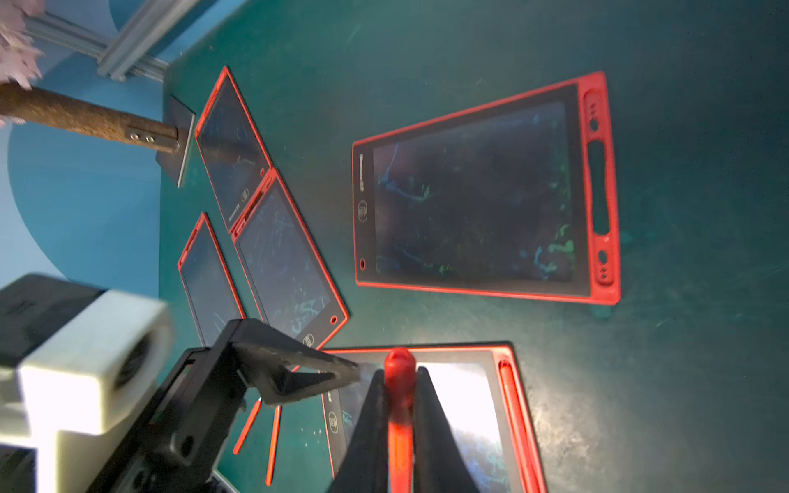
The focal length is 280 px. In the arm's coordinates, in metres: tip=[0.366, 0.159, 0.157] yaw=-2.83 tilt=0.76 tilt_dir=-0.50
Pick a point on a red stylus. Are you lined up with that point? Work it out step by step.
Red stylus: pixel (399, 410)
Where the gripper would land if lowered vertically: (408, 393)
Offset right in the picture ≈ 0.000 m
Offset up in the picture ≈ -0.003 m
Picture right, in the arm's axes = (cos(yaw), sin(yaw)) = (cos(-2.83), sin(-2.83)) = (-0.952, -0.307)
Picture up, in the arm's axes = (-sin(yaw), cos(yaw)) = (0.307, -0.952)
Move = offset right · picture right + offset up · picture up = 0.000 · (-0.952, -0.307) + (-0.003) · (0.307, -0.952) = (-0.001, 0.003) m
New position = tip + move = (0.366, 0.159) + (-0.001, 0.003) = (0.365, 0.162) m
Length of the move = √((-0.001)² + 0.003²) = 0.003 m
Lined up (within 0.02 m)? 0.003 < 0.02, so yes
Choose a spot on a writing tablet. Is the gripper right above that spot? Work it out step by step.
Writing tablet: pixel (482, 201)
Where the gripper would land if lowered vertically: (408, 393)
Offset right in the picture ≈ -0.015 m (measured parallel to the ground, though from here the point appears right of the landing spot)
Offset up in the picture ≈ 0.085 m
Picture right, in the arm's axes = (cos(yaw), sin(yaw)) = (cos(-2.83), sin(-2.83)) = (-0.952, -0.307)
Picture up, in the arm's axes = (-sin(yaw), cos(yaw)) = (0.307, -0.952)
Move = offset right · picture right + offset up · picture up = -0.015 · (-0.952, -0.307) + 0.085 · (0.307, -0.952) = (0.040, -0.076) m
New position = tip + move = (0.366, 0.159) + (0.040, -0.076) = (0.406, 0.083) m
Length of the move = √(0.040² + (-0.076)²) = 0.086 m
Lined up (within 0.02 m)? 0.086 ≥ 0.02, so no
